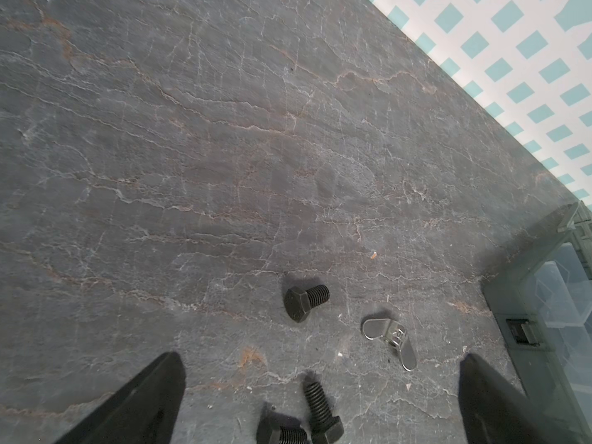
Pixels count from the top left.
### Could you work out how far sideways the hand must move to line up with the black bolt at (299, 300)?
11 mm to the left

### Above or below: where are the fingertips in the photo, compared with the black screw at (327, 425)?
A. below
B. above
B

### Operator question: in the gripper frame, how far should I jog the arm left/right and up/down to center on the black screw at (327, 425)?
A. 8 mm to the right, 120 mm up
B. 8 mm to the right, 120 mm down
B

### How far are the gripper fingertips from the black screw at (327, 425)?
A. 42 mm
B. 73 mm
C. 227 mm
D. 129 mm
D

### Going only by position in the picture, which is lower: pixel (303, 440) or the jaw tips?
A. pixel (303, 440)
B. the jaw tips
A

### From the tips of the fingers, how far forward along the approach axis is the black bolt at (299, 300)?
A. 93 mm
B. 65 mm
A

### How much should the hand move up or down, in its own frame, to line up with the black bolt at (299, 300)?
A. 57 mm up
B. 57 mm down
B

